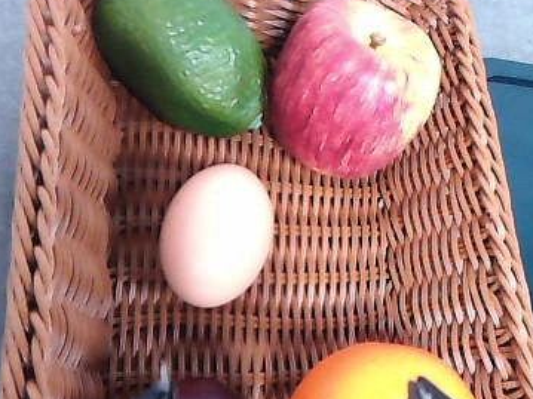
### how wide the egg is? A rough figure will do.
I'd estimate 45 millimetres.

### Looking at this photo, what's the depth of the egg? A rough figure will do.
About 256 millimetres.

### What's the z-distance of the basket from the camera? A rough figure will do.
It's 228 millimetres away.

